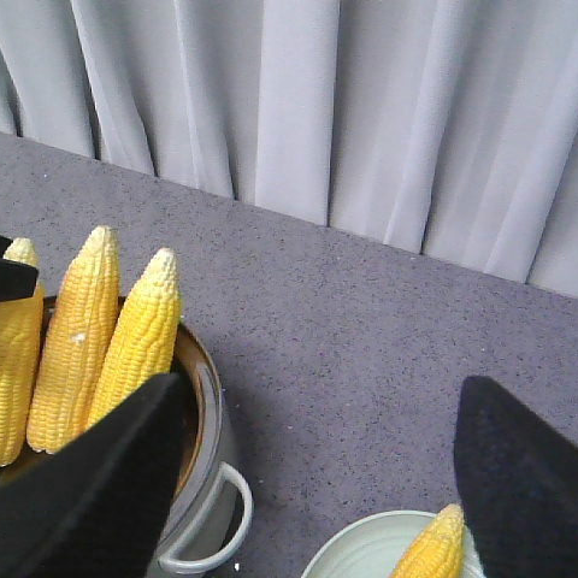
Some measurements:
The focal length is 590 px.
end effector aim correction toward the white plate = Right by 0.036 metres, down by 0.308 metres
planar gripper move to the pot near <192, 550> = Left by 0.084 metres, down by 0.241 metres
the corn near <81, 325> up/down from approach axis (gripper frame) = Down by 0.126 metres
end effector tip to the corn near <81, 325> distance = 0.368 metres
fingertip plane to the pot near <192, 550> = 0.200 metres
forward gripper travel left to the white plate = 0.262 metres
